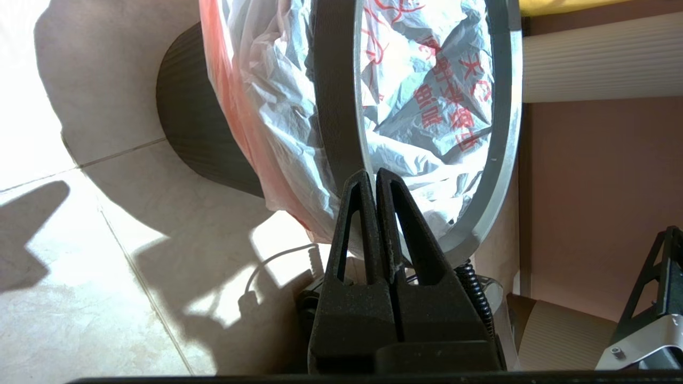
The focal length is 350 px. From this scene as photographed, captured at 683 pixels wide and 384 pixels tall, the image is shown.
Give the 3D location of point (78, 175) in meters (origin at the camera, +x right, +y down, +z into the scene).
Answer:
(-0.246, -0.019, 0.323)

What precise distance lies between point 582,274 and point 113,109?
1316mm

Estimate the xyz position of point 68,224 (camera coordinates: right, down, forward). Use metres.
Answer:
(-0.254, 0.027, 0.322)

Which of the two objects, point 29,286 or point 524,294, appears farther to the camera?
point 524,294

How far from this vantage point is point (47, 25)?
0.30 metres

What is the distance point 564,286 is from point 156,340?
4.109 feet

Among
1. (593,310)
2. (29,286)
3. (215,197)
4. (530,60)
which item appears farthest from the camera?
(593,310)

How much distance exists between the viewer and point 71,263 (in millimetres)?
328

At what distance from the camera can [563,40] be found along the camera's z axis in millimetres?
715

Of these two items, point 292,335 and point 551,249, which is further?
point 551,249

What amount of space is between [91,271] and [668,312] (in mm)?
608

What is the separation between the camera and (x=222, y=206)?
1.402 ft

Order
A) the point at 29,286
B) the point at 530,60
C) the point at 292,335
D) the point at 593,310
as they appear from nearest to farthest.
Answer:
1. the point at 29,286
2. the point at 292,335
3. the point at 530,60
4. the point at 593,310

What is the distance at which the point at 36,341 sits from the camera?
31.9 centimetres

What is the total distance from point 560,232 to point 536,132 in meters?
0.34

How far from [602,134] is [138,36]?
1.06 meters

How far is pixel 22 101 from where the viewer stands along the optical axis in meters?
0.29

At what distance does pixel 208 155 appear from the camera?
327mm

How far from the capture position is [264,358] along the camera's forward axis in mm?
502

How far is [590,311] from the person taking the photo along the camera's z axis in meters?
1.14

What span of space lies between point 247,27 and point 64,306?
333 millimetres

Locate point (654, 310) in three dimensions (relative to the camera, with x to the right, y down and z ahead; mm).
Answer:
(360, 131, 390)

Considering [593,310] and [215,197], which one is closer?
[215,197]
